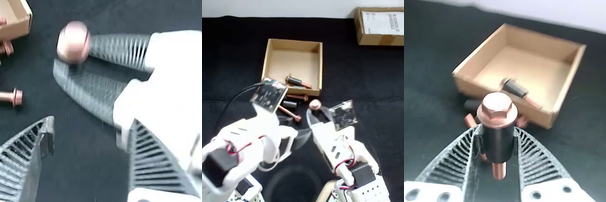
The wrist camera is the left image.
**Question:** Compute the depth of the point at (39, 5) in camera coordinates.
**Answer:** about 38.4 centimetres

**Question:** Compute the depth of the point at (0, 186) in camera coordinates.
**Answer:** about 8.6 centimetres

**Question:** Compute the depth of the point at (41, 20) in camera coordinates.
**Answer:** about 37.1 centimetres

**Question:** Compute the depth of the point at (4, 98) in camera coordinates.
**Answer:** about 29.2 centimetres

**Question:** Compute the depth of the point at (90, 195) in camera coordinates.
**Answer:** about 27.3 centimetres

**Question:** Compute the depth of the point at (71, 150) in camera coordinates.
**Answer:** about 29.1 centimetres

